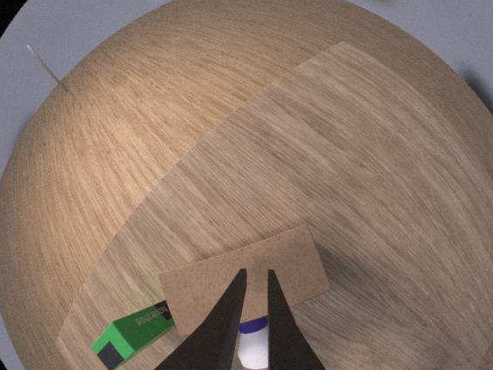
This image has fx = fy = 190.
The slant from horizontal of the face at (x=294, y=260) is 0°.
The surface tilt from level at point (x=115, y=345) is 0°.
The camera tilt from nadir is 20°.
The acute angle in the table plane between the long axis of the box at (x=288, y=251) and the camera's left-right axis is 18°.
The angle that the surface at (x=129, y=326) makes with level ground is 90°.
